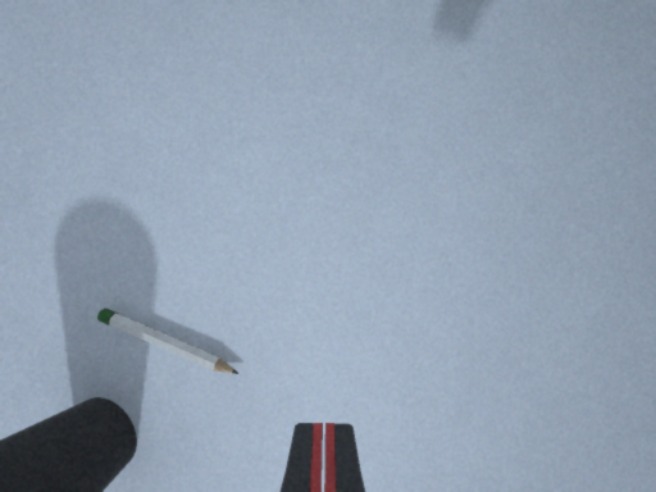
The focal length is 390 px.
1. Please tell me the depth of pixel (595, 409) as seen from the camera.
Approximately 17.7 centimeters.
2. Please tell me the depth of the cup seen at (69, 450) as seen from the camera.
Approximately 21.0 centimeters.
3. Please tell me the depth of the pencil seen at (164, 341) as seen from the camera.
Approximately 22.6 centimeters.
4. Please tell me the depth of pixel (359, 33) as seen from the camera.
Approximately 18.0 centimeters.
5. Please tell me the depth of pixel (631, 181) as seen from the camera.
Approximately 16.1 centimeters.
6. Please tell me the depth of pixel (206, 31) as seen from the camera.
Approximately 20.0 centimeters.
